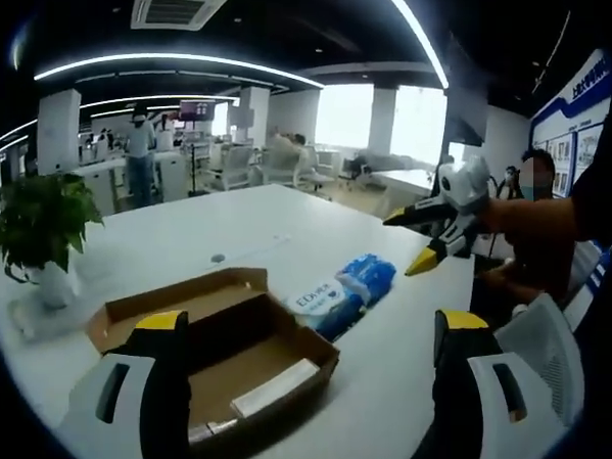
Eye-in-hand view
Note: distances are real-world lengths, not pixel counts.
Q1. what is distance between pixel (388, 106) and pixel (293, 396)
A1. 538 cm.

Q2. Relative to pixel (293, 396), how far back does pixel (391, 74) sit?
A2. 355 cm.

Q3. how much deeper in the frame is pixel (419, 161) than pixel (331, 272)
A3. 356 cm.

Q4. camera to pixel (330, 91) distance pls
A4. 491 cm.

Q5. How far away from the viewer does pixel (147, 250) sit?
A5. 52 cm.

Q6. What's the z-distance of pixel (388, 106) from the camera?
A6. 419 cm.

